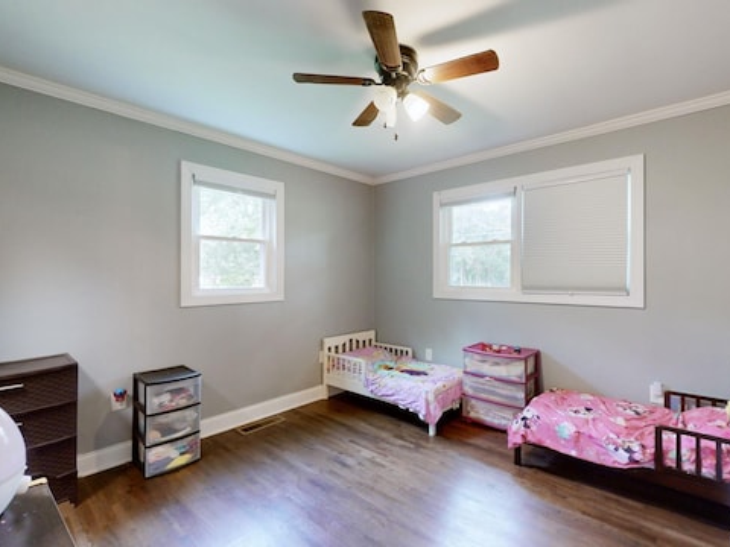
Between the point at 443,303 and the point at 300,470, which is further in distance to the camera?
the point at 443,303

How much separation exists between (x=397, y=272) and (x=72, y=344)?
294cm

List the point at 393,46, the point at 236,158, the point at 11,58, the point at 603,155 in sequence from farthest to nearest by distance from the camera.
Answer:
the point at 236,158, the point at 603,155, the point at 11,58, the point at 393,46

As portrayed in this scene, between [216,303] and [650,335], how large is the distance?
353 cm

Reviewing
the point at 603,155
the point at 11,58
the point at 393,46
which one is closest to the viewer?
the point at 393,46

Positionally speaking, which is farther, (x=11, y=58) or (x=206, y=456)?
(x=206, y=456)

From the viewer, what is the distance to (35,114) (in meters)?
2.51

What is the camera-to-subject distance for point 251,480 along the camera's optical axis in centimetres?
248

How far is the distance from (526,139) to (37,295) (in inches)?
150

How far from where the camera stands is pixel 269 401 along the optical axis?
3.60 meters

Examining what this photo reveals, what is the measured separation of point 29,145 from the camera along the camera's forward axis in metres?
2.49

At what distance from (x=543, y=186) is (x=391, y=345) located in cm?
240

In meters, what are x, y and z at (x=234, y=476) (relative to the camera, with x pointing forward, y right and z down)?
(2.55, -0.86, 1.37)

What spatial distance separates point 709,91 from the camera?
7.23 feet

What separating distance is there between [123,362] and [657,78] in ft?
13.4

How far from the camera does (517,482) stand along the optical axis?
2.28 m

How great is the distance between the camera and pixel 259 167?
353 cm

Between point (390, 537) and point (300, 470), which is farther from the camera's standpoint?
point (300, 470)

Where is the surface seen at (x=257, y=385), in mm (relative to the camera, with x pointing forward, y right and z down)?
(3533, -982, 1054)

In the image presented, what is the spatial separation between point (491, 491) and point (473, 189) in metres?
2.64

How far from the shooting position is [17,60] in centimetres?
225

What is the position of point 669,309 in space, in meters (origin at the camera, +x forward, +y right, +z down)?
(2.49, 2.29, 0.27)

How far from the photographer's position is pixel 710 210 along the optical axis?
2.33 metres
